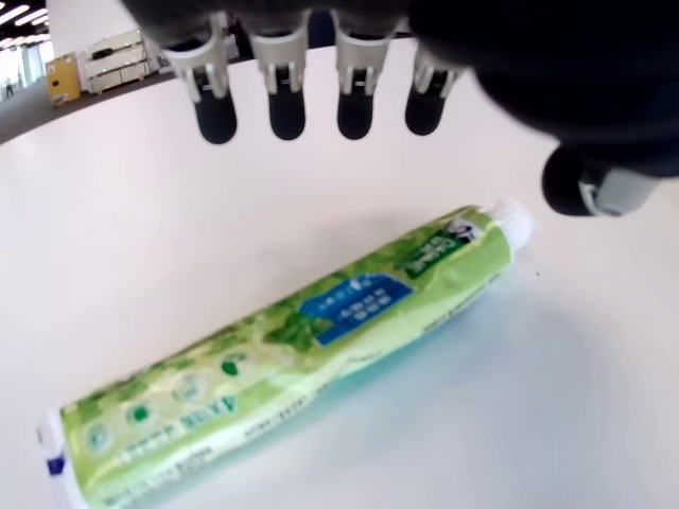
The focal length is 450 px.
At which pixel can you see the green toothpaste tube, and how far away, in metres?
[286,349], 0.105 metres

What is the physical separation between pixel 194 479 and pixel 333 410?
41mm

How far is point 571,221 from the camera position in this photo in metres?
0.172

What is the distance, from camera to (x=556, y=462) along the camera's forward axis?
9.1cm

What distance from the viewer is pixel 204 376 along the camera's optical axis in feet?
0.324

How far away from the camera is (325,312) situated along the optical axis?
115 mm

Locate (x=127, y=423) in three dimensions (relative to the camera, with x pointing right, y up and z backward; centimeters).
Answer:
(-4.9, -3.9, -8.9)

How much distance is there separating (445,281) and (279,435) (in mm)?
60

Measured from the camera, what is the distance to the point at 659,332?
117 mm

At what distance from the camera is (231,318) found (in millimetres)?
141

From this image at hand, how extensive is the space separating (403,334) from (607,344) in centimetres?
7.0

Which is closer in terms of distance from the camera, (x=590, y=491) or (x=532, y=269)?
(x=590, y=491)

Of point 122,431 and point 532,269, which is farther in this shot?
point 532,269

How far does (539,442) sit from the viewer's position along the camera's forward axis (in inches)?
3.81

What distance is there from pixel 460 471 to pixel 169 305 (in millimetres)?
110

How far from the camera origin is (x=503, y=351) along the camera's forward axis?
0.399 ft

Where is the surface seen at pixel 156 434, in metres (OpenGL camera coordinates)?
(-0.041, -0.041, -0.088)
